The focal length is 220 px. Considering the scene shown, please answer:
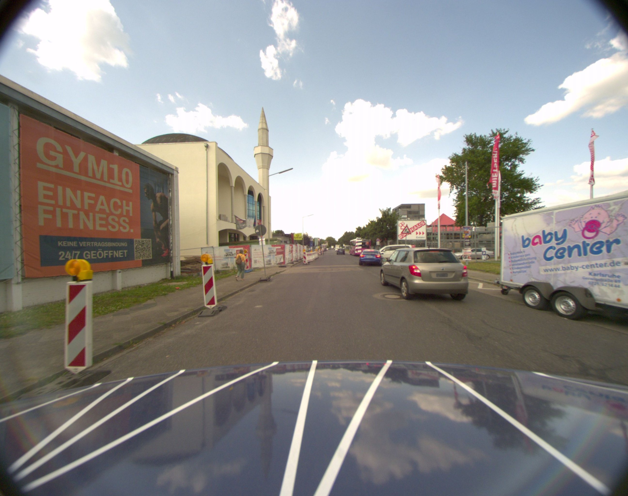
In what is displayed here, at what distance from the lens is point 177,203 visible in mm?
15622

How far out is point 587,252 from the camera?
4555mm

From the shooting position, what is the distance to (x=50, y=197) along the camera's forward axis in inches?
343

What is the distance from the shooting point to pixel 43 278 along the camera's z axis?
27.8 feet

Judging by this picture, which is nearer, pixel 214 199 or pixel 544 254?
pixel 544 254

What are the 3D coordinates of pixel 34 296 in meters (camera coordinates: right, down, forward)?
(-10.74, 1.75, 8.43)

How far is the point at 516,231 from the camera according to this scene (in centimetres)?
628

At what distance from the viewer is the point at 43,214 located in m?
8.51

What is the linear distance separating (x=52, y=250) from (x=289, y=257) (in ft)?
47.6

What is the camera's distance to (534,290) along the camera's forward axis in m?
5.48

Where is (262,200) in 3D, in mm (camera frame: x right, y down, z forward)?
(-8952, -8535, 37751)

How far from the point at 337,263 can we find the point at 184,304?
18.1m

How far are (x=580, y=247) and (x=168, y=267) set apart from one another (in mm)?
18988

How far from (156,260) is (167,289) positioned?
21.8 ft

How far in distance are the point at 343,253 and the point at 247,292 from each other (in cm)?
3973

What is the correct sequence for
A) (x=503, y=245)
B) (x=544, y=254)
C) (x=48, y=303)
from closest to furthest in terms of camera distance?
1. (x=544, y=254)
2. (x=503, y=245)
3. (x=48, y=303)

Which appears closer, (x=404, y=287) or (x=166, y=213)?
(x=404, y=287)

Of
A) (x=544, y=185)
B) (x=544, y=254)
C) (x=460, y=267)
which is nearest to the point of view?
(x=460, y=267)

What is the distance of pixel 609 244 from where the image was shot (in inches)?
166

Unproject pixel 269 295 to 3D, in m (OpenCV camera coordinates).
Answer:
(-1.70, 1.67, 8.26)

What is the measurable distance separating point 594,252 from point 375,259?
12.7 m

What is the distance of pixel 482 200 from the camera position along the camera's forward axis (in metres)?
37.7

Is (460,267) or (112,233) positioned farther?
(112,233)
